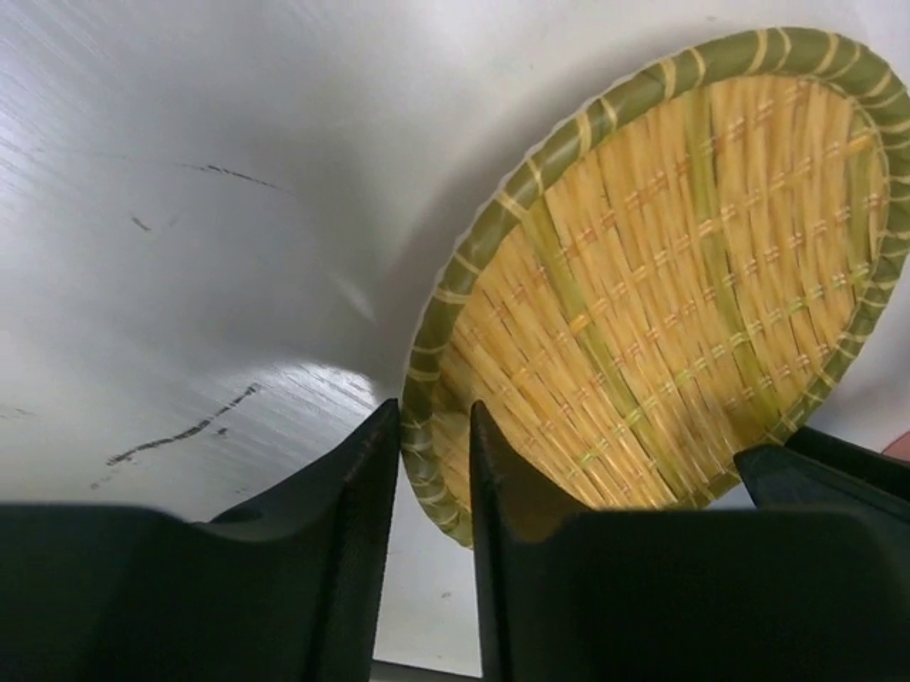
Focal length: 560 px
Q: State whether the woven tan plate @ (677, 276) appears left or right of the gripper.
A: right
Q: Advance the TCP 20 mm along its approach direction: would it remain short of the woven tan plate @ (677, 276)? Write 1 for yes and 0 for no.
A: 1
